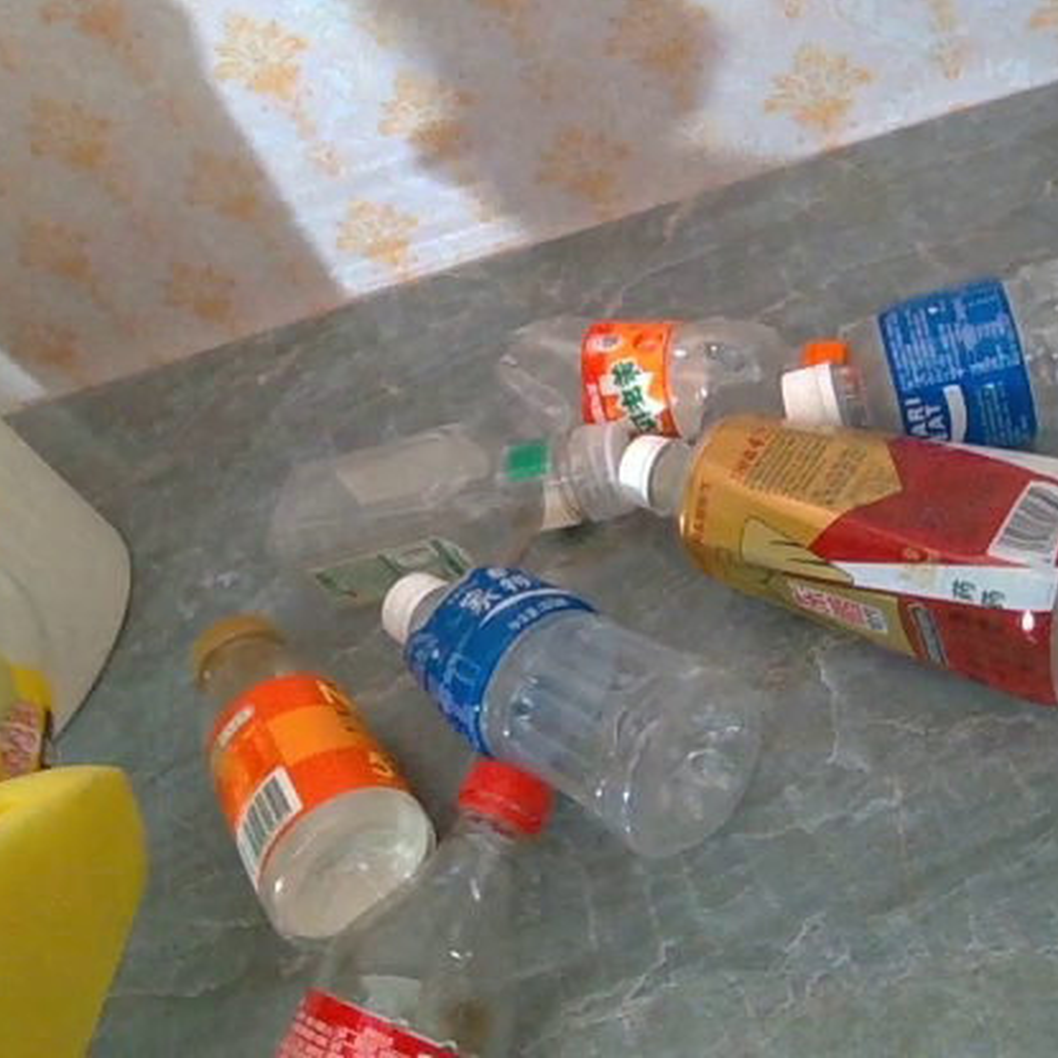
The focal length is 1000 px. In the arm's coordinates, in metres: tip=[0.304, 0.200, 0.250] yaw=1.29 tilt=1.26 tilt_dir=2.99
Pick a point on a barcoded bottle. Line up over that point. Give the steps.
Barcoded bottle: pixel (330, 829)
Going straight down, the gripper lands: below the image
Offset right in the image ≈ -0.176 m
Offset up in the image ≈ 0.094 m
Image right, in the arm's axes = (cos(yaw), sin(yaw)) = (cos(1.29), sin(1.29)) = (0.277, 0.961)
Image up, in the arm's axes = (-sin(yaw), cos(yaw)) = (-0.961, 0.277)
Move = offset right × image right + offset up × image up = -0.176 × (0.277, 0.961) + 0.094 × (-0.961, 0.277) = (-0.139, -0.143) m
New position = tip + move = (0.304, 0.200) + (-0.139, -0.143) = (0.165, 0.057) m
Distance to move = √((-0.139)² + (-0.143)²) = 0.199 m
Lined up to begin with (within 0.02 m)? 0.199 ≥ 0.02, so no
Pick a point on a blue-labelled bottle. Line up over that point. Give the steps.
Blue-labelled bottle: pixel (641, 732)
Going straight down, the gripper lands: below the image
Offset right in the image ≈ -0.068 m
Offset up in the image ≈ 0.106 m
Image right, in the arm's axes = (cos(yaw), sin(yaw)) = (cos(1.29), sin(1.29)) = (0.277, 0.961)
Image up, in the arm's axes = (-sin(yaw), cos(yaw)) = (-0.961, 0.277)
Move = offset right × image right + offset up × image up = -0.068 × (0.277, 0.961) + 0.106 × (-0.961, 0.277) = (-0.121, -0.036) m
New position = tip + move = (0.304, 0.200) + (-0.121, -0.036) = (0.183, 0.164) m
Distance to move = √((-0.121)² + (-0.036)²) = 0.126 m
Lined up to begin with (within 0.02 m)? 0.126 ≥ 0.02, so no
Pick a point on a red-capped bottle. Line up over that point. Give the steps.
Red-capped bottle: pixel (409, 982)
Going straight down, the gripper lands: below the image
Offset right in the image ≈ -0.149 m
Offset up in the image ≈ 0.051 m
Image right, in the arm's axes = (cos(yaw), sin(yaw)) = (cos(1.29), sin(1.29)) = (0.277, 0.961)
Image up, in the arm's axes = (-sin(yaw), cos(yaw)) = (-0.961, 0.277)
Move = offset right × image right + offset up × image up = -0.149 × (0.277, 0.961) + 0.051 × (-0.961, 0.277) = (-0.090, -0.129) m
New position = tip + move = (0.304, 0.200) + (-0.090, -0.129) = (0.214, 0.071) m
Distance to move = √((-0.090)² + (-0.129)²) = 0.157 m
Lined up to begin with (within 0.02 m)? 0.157 ≥ 0.02, so no
